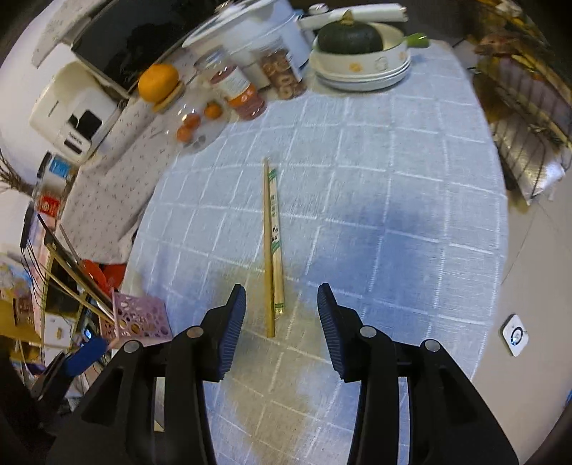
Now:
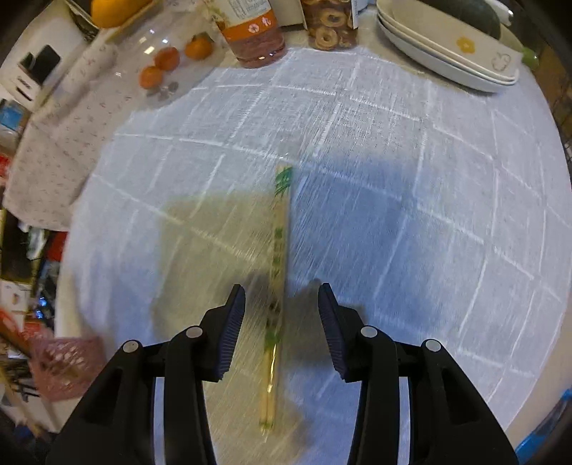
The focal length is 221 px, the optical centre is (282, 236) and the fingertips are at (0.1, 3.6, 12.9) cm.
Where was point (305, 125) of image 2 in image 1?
[281, 145]
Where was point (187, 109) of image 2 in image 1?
[215, 151]
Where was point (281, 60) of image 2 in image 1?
[264, 113]
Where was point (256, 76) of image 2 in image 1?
[252, 125]
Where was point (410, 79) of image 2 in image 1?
[335, 101]
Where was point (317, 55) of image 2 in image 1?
[283, 104]
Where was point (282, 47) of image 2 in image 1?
[263, 103]
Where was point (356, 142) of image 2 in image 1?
[306, 146]
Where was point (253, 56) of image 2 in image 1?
[248, 113]
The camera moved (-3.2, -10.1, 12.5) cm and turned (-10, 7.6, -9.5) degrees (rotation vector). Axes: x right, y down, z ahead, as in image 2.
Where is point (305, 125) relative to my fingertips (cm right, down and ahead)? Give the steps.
Same point in image 1: (281, 145)
Lens distortion: small
Corrected for the turn = (281, 145) rotated by (10, -7.6, 9.5) degrees = (270, 94)
Disparity in x = 270 - 305 = -35 px
Pixels from centre = 270 - 282 = -12 px
Depth = (focal length · move right - pixels from centre · move ahead) / disparity = (221 · (-3.2) - (-12) · 12.5) / (-35) = (-707.2 - (-150)) / (-35) = -557.2 / (-35) = 15.9 cm
Right of the camera ≈ 1.9 cm
Down from the camera ≈ -8.9 cm
From the fingertips = (right, down, depth) - fingertips = (1.9, -8.9, 15.9) - (0.1, 3.6, 12.9) = (1.8, -12.5, 3.0) cm
Would the fingertips close on that exact spot? no
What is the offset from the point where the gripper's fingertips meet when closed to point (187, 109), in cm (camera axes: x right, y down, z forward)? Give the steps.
Same point in image 1: (215, 151)
Lens distortion: too large to triangulate
Depth ≈ 19.2 cm
Right of the camera ≈ -10.1 cm
Down from the camera ≈ -13.7 cm
From the fingertips = (right, down, depth) - fingertips = (-10.1, -13.7, 19.2) - (0.1, 3.6, 12.9) = (-10.2, -17.3, 6.3) cm
Would the fingertips close on that exact spot? no
